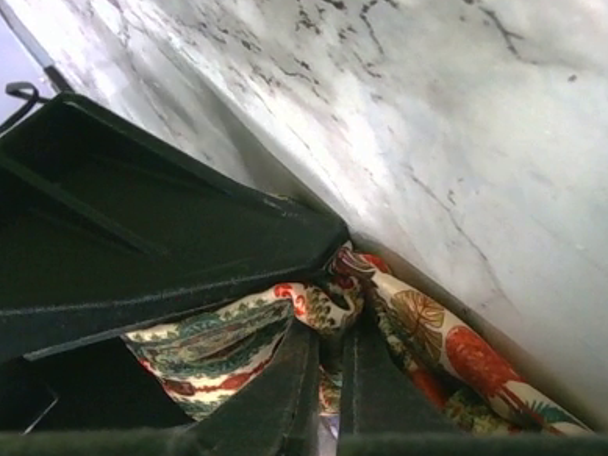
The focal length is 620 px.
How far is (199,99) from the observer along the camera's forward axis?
175mm

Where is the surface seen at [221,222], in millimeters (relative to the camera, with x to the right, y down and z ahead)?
(-17, -1, 134)

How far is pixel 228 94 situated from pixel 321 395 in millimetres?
71

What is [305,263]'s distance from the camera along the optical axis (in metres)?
0.126

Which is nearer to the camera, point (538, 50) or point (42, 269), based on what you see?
point (538, 50)

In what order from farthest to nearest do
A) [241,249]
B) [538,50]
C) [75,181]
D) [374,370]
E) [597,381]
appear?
[75,181], [241,249], [374,370], [597,381], [538,50]

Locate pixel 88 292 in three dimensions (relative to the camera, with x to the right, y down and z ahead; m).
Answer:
(-0.042, 0.013, 0.126)

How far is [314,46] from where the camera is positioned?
91 mm

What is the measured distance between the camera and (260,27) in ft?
0.344

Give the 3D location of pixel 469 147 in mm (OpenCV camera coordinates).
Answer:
(20, -10, 72)

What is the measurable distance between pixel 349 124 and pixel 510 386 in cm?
5.0

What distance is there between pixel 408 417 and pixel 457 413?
0.028 metres

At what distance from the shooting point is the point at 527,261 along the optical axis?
0.075 m

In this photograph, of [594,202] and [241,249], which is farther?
[241,249]

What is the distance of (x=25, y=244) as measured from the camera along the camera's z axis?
0.139 m

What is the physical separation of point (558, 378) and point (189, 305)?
0.071 metres

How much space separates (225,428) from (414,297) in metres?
0.046

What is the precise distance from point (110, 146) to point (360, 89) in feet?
0.273

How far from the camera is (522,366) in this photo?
0.096 metres

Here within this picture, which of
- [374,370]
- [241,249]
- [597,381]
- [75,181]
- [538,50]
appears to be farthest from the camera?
[75,181]

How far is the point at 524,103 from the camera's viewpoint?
58mm

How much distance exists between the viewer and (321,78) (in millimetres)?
97

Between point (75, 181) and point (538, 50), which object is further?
point (75, 181)
